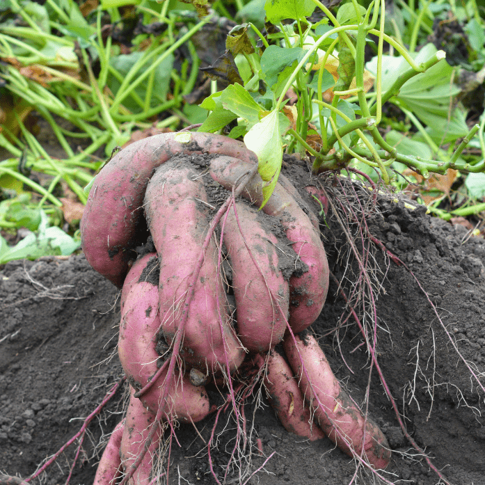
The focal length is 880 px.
Say the depth of the sweet potato cluster located at (x=210, y=300). (Unit: cm) Reply in plain English.
Answer:
Looks like 61.5 centimetres.
The sweet potato cluster located at (x=210, y=300) is how far from the sweet potato located at (x=182, y=262), in cm? Reply in plain English.
Answer:
That's roughly 3.3 centimetres.
Is the spot at (x=89, y=380) more in the foreground than the sweet potato located at (x=182, y=262)?
Answer:
no
In this picture, how far from the camera is the spot at (x=172, y=326), in cm? Reply in plain English.
Answer:
61.5 centimetres.
Guess how far the spot at (x=162, y=201) is from the lens. (Unit: cm) Reply in plain English.
Answer:
Close to 64.2 centimetres.
Based on this photo, what's the distance between the spot at (x=162, y=201) and the spot at (x=259, y=420), in cm? Reply in plain English.
Answer:
Straight line: 19.1 centimetres.
Compute the depth of the spot at (x=259, y=420) in camera coordinates. (Unit: cm) Reply in plain English.
Answer:
Roughly 69.4 centimetres.
Length of the straight line joining the spot at (x=89, y=380) and the spot at (x=172, y=326), in cm? Reply in plain English.
Answer:
About 19.4 centimetres, straight-line.
